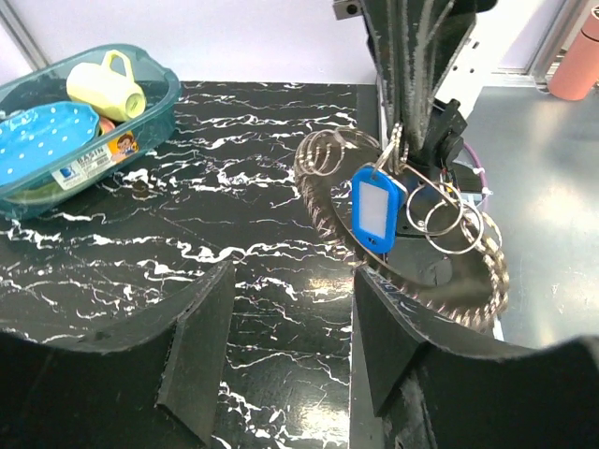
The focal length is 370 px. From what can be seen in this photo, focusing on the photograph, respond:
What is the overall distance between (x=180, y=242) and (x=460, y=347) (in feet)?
1.576

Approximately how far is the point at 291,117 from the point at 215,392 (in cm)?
58.5

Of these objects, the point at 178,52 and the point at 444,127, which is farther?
the point at 178,52

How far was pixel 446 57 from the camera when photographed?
16.4 centimetres

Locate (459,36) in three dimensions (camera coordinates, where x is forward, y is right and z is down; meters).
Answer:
(0.167, 0.073, -0.089)

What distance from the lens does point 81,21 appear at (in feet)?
2.320

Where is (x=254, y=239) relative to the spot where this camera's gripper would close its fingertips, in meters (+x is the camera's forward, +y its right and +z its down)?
(0.355, -0.062, -0.003)

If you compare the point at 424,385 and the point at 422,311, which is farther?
the point at 422,311

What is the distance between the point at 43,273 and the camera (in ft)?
1.596

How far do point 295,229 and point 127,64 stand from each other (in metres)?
0.440

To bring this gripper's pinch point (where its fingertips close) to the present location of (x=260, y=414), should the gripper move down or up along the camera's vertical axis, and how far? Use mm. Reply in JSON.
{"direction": "down", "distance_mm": 176}

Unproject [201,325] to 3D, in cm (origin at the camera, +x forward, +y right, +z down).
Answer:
(10.2, -2.8, 2.7)

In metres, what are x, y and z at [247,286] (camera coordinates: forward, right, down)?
(0.464, -0.068, 0.075)

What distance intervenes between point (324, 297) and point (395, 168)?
32.3 cm

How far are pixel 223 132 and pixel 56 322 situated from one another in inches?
14.94

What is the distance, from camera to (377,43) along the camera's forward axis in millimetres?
137

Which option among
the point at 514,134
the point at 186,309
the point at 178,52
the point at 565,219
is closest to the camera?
the point at 186,309

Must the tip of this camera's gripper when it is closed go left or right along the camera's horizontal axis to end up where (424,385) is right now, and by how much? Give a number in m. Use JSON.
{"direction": "right", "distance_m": 0.025}

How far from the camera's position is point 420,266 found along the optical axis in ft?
1.535

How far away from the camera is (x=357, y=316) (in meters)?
0.436

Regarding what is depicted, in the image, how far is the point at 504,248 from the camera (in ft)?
1.575

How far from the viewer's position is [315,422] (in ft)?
1.223

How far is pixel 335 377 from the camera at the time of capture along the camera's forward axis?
397 mm

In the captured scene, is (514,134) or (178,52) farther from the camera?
(178,52)

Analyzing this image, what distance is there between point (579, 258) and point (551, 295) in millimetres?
75

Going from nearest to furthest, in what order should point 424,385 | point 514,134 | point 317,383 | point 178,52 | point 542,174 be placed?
point 424,385
point 317,383
point 542,174
point 514,134
point 178,52

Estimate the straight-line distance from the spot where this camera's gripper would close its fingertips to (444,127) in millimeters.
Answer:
335
